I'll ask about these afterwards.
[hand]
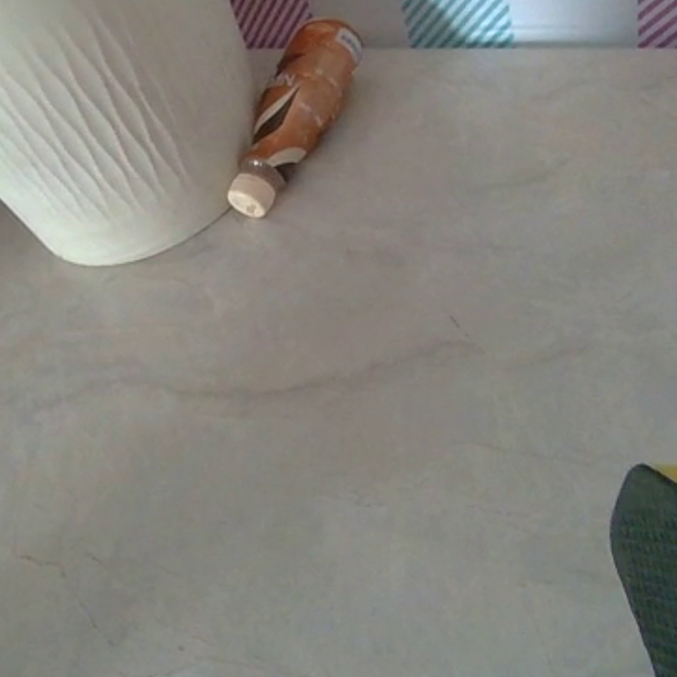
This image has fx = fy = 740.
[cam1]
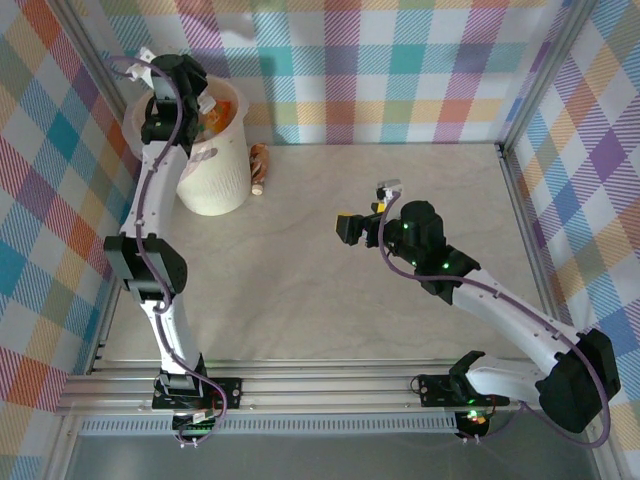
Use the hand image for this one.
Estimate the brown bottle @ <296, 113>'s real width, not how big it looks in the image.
5.3cm
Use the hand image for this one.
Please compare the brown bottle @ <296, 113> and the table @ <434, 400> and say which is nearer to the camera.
The table
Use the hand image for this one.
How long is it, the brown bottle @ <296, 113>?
16.7cm
